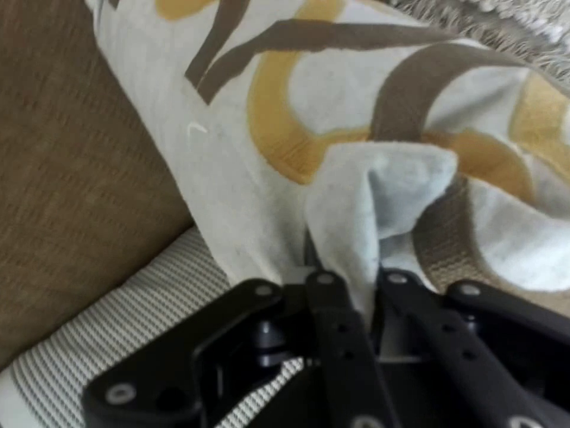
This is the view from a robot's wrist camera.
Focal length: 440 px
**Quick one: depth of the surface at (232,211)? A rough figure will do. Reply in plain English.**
I'd estimate 19 cm.

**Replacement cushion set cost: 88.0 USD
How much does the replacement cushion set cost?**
The replacement cushion set costs 88.0 USD.

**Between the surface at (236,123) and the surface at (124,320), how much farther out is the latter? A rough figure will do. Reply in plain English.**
Roughly 25 cm.

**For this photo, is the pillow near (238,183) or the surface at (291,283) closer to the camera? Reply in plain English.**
The surface at (291,283), I think.

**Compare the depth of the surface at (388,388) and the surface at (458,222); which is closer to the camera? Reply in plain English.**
That's the surface at (388,388).

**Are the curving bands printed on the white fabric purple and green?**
No, they're brown and mustard yellow.

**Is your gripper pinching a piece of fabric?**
Yes, it is.

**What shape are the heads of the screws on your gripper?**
Round.

